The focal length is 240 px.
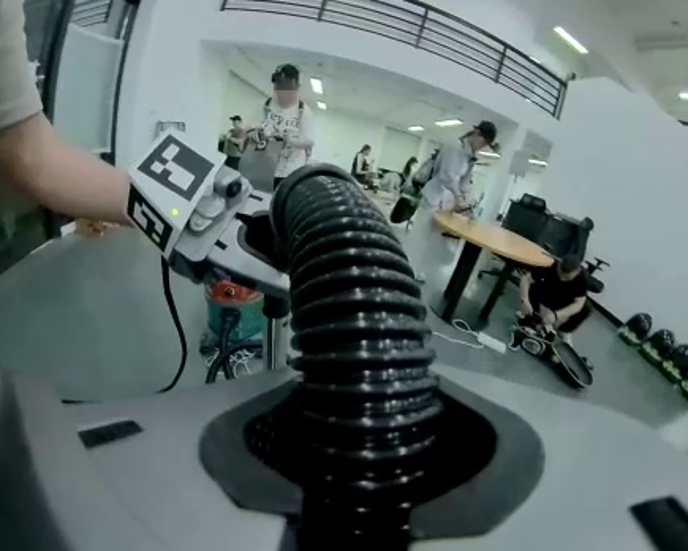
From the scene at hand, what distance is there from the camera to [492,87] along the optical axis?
2.765 metres

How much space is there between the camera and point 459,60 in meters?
2.656

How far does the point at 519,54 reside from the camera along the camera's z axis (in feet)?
8.027

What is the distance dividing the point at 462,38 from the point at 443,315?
4.294 metres

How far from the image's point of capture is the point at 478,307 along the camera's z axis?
208.6cm

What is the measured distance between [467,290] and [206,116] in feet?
16.047

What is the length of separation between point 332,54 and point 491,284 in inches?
151.14

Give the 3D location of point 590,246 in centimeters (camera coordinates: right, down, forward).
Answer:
(367.1, -33.0, 248.9)

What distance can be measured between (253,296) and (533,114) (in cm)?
512.6

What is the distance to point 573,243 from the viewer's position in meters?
2.295

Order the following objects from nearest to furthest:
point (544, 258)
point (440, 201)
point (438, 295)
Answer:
1. point (544, 258)
2. point (440, 201)
3. point (438, 295)

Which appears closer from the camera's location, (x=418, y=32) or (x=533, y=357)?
(x=533, y=357)

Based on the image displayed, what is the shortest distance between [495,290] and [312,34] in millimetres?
4067

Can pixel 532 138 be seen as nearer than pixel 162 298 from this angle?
No

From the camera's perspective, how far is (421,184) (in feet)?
6.427

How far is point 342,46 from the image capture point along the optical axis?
2555mm

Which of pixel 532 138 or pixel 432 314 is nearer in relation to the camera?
pixel 432 314

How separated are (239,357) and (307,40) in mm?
3956

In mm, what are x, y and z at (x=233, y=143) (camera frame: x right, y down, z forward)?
(-2465, -2767, 4550)

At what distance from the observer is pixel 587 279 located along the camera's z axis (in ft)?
4.676

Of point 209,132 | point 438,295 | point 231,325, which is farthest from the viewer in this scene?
point 209,132

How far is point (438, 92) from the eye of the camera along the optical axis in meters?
3.022

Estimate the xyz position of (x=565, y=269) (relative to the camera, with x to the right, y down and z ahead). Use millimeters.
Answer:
(1707, 5, 1413)
